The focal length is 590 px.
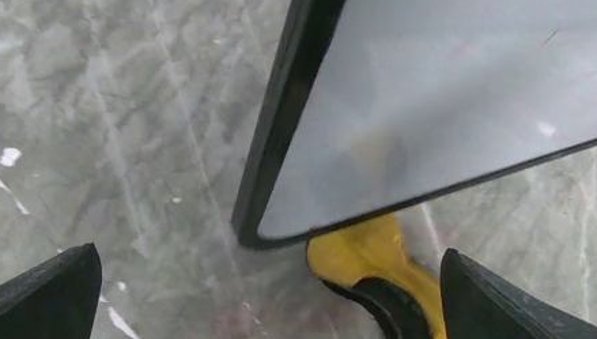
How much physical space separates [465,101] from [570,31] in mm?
24

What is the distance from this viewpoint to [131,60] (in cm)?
22.3

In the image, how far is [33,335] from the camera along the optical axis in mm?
107

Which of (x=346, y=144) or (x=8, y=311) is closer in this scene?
(x=8, y=311)

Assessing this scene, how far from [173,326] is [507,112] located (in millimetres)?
136

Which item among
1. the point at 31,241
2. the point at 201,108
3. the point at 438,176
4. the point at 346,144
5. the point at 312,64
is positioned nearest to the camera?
the point at 312,64

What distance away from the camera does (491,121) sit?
0.475 feet

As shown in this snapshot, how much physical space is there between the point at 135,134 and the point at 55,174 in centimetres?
3.2

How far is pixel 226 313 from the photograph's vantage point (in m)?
0.213

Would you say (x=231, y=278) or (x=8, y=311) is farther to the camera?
(x=231, y=278)

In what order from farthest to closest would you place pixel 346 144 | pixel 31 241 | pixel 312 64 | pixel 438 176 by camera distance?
pixel 31 241 → pixel 438 176 → pixel 346 144 → pixel 312 64

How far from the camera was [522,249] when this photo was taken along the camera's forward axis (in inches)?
9.45

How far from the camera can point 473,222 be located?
0.238 meters

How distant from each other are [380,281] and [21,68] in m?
0.151

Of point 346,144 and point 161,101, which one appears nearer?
point 346,144

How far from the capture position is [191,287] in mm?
212

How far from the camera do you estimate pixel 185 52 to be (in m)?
0.228

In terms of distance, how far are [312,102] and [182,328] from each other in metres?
0.136

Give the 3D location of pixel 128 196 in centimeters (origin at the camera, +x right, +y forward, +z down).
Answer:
(-6.2, 21.4, 1.0)

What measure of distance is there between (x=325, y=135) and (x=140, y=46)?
135 mm

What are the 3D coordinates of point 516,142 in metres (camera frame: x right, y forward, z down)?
(0.062, 0.168, -0.008)

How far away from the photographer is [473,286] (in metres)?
0.120

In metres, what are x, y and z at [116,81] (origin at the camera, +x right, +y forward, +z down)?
(-0.068, 0.221, -0.033)
